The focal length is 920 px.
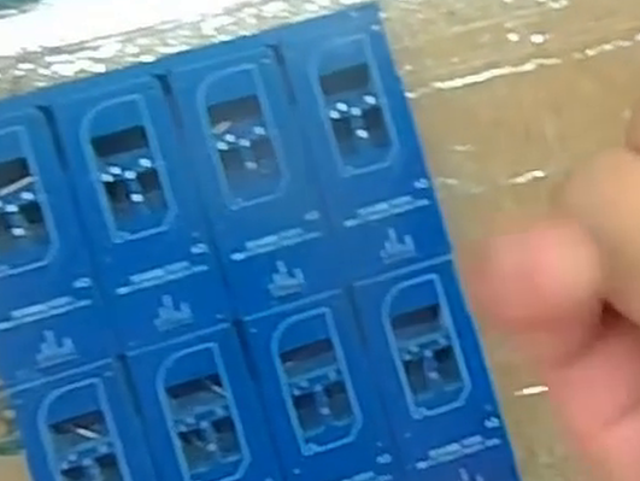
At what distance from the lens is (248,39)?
0.331 m

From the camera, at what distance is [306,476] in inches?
12.76

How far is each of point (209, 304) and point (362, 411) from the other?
67mm

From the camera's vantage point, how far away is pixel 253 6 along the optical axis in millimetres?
347

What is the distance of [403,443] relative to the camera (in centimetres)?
32.8

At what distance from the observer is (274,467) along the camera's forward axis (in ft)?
1.060

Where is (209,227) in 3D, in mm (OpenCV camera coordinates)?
(-39, -5, 324)

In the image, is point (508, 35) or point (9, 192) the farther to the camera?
point (508, 35)

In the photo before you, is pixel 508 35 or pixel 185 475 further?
pixel 508 35

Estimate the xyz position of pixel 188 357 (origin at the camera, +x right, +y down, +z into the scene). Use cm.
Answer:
(-4.6, 4.1, 32.3)

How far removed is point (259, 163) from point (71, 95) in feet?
0.228

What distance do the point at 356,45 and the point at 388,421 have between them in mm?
136

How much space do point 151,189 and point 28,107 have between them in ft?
0.164

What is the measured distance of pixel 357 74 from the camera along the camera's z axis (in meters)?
0.332

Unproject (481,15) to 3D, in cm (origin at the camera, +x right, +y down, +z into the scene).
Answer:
(6.3, -8.7, 35.4)

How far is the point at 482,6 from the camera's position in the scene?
35.5cm

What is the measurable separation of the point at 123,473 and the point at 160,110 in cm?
12.7

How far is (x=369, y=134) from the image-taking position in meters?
0.331

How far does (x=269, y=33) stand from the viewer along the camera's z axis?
33.1 cm

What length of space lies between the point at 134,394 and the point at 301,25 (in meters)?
0.144
